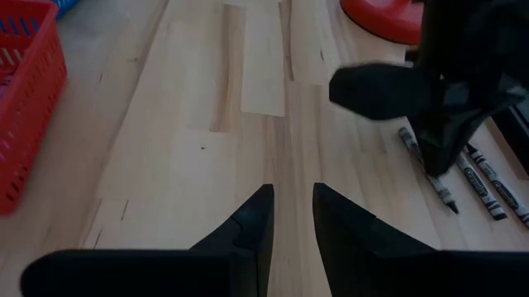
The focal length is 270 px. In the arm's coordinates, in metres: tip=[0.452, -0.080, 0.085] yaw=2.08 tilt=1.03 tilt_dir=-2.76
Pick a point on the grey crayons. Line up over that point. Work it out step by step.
Grey crayons: at (477, 184)
Spot straight below the gripper: (256, 255)
Gap right in the image ≈ 0.201 m
Gap up in the image ≈ 0.073 m
Image right, in the arm's axes = (cos(yaw), sin(yaw)) = (cos(2.08), sin(2.08)) = (-0.487, 0.873)
Image up, in the arm's axes = (-sin(yaw), cos(yaw)) = (-0.873, -0.487)
Move = gap right × image right + gap up × image up = 0.201 × (-0.487, 0.873) + 0.073 × (-0.873, -0.487) = (-0.162, 0.140) m
New position = tip + move = (0.452, -0.080) + (-0.162, 0.140) = (0.290, 0.060) m
Distance to move = √((-0.162)² + 0.140²) = 0.214 m
Lined up already (within 0.02 m)? 0.214 ≥ 0.02, so no
